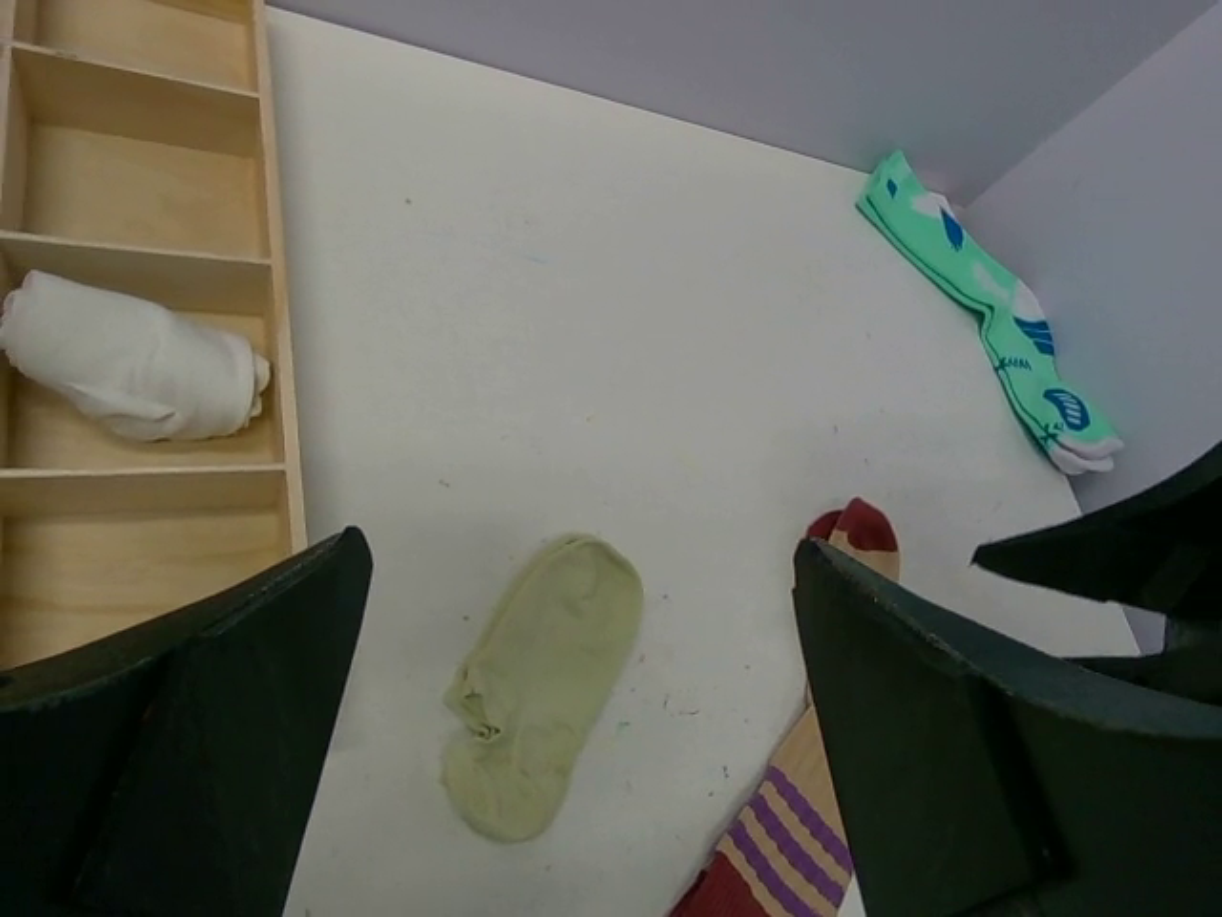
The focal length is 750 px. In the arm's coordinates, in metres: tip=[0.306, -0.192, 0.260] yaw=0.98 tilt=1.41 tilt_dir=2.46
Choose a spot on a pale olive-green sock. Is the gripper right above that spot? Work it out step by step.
Pale olive-green sock: pixel (531, 686)
Going straight down, the gripper lands at: (341, 730)
Error right in the image ≈ 0.087 m
Error up in the image ≈ 0.028 m
Image right, in the arm's axes = (cos(yaw), sin(yaw)) = (cos(0.98), sin(0.98)) = (0.557, 0.830)
Image up, in the arm's axes = (-sin(yaw), cos(yaw)) = (-0.830, 0.557)
Move = error right × image right + error up × image up = 0.087 × (0.557, 0.830) + 0.028 × (-0.830, 0.557) = (0.025, 0.088) m
Target = tip + move = (0.306, -0.192) + (0.025, 0.088) = (0.331, -0.104) m
Length of the move = √(0.025² + 0.088²) = 0.091 m
Lined up (within 0.02 m)? 0.091 ≥ 0.02, so no
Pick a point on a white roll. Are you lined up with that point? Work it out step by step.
White roll: pixel (155, 373)
Going straight down, the gripper lands at: (341, 730)
Error right in the image ≈ -0.112 m
Error up in the image ≈ 0.129 m
Image right, in the arm's axes = (cos(yaw), sin(yaw)) = (cos(0.98), sin(0.98)) = (0.557, 0.830)
Image up, in the arm's axes = (-sin(yaw), cos(yaw)) = (-0.830, 0.557)
Move = error right × image right + error up × image up = -0.112 × (0.557, 0.830) + 0.129 × (-0.830, 0.557) = (-0.169, -0.021) m
Target = tip + move = (0.306, -0.192) + (-0.169, -0.021) = (0.137, -0.213) m
Length of the move = √((-0.169)² + (-0.021)²) = 0.170 m
Lined up (within 0.02 m)? 0.170 ≥ 0.02, so no
